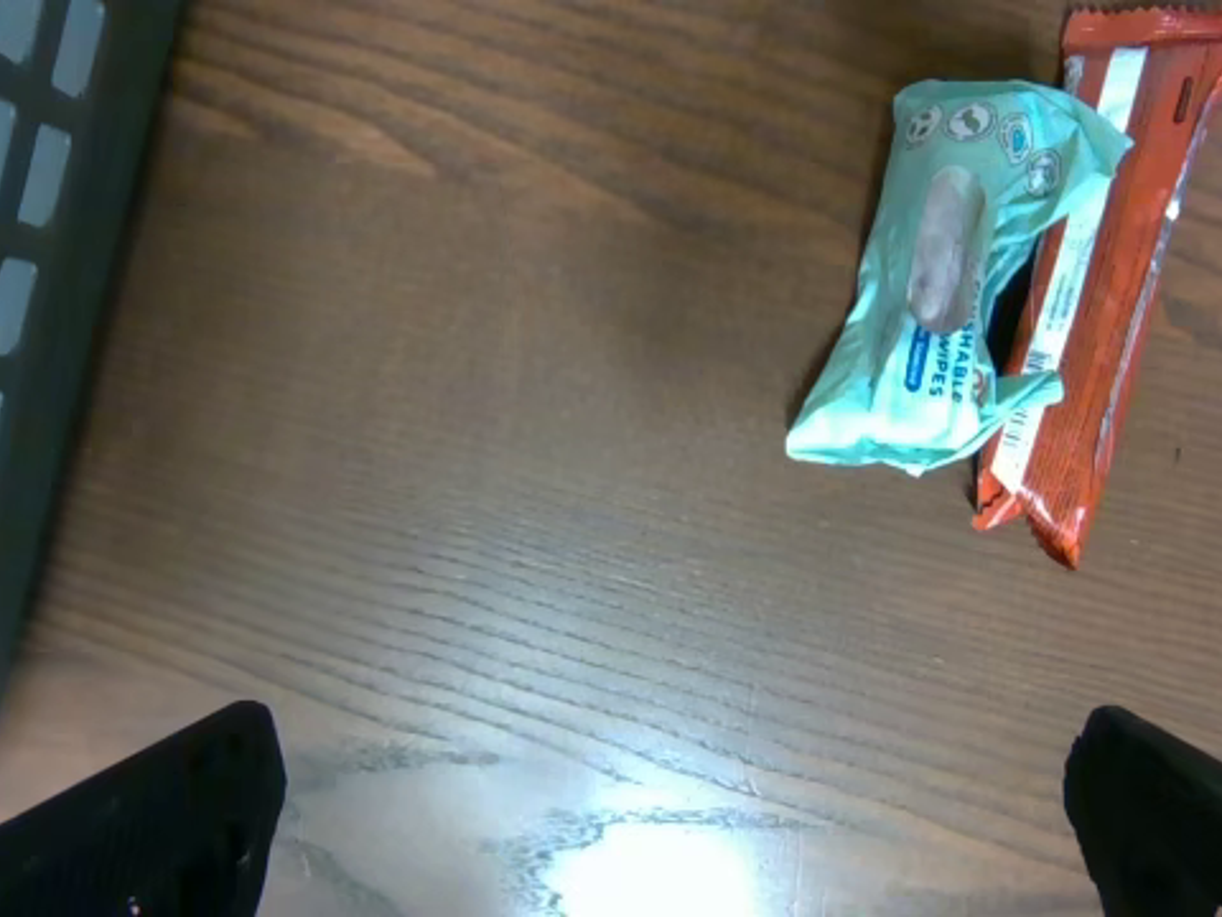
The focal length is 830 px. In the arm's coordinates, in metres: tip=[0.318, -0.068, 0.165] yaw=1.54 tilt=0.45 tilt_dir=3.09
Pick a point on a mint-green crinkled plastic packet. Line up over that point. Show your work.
Mint-green crinkled plastic packet: at (1004, 156)
Going straight down, the gripper lands at: (659, 559)
Offset right in the image ~ 0.091 m
Offset up in the image ~ 0.115 m
Image right, in the arm's axes = (cos(yaw), sin(yaw)) = (cos(1.54), sin(1.54)) = (0.031, 1.000)
Image up, in the arm's axes = (-sin(yaw), cos(yaw)) = (-1.000, 0.031)
Move = offset right * image right + offset up * image up = 0.091 * (0.031, 1.000) + 0.115 * (-1.000, 0.031) = (-0.112, 0.095) m
Goal = tip + move = (0.318, -0.068) + (-0.112, 0.095) = (0.206, 0.027) m
Distance to move = sqrt((-0.112)**2 + 0.095**2) = 0.147 m
Already lined up (within 0.02 m)? 0.147 >= 0.02, so no
